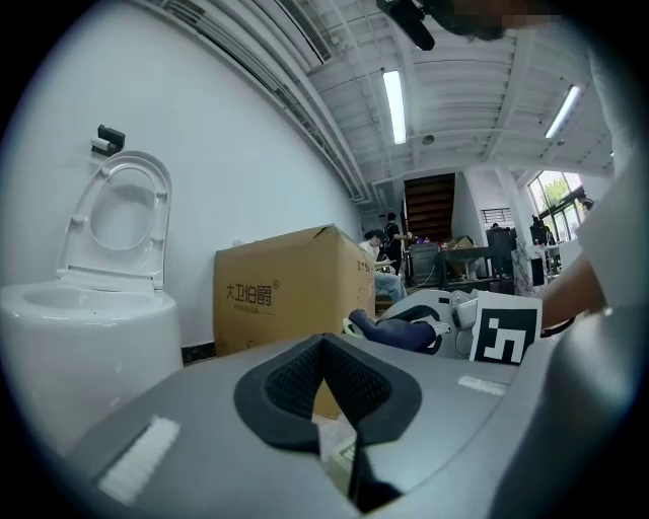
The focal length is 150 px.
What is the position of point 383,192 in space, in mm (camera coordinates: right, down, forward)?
(1431, -1619, 3420)

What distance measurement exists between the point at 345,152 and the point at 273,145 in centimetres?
136.9

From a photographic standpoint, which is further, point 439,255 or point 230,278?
point 439,255

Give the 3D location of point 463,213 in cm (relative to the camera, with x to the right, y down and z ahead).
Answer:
(309.6, -101.0, 265.1)

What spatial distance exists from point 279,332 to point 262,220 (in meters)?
0.96

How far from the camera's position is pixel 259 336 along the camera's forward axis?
0.55 metres

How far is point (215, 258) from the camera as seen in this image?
2.641ft

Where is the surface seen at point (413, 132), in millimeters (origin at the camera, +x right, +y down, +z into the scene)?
(1384, -1984, 1798)

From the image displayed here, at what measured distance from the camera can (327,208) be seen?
90.69 inches

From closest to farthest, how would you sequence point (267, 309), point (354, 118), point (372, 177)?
point (267, 309), point (354, 118), point (372, 177)

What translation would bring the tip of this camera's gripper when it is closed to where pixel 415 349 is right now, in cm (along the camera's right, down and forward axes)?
(10.8, 6.3, 5.4)

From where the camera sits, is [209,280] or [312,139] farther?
[312,139]

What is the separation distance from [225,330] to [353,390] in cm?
86.1

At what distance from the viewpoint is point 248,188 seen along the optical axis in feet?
3.50

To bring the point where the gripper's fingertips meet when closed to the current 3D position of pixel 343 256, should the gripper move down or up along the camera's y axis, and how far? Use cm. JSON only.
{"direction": "up", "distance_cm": 5.9}

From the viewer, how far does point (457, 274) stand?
2.17 m

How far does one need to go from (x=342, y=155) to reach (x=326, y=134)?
21.69 inches

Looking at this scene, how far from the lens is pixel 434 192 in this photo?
10.015 feet

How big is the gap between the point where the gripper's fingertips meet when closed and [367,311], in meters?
0.57

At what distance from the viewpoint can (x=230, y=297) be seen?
0.67 meters

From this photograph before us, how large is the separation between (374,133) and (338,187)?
117.5 centimetres

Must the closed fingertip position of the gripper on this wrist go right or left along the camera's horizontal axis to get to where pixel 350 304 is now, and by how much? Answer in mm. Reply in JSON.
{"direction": "right", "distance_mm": 75}

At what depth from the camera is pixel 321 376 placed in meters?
0.10

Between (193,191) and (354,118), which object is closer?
(193,191)

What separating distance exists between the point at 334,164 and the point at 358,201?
4.619 ft

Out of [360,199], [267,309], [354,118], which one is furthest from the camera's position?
[360,199]

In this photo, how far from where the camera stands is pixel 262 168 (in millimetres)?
1187
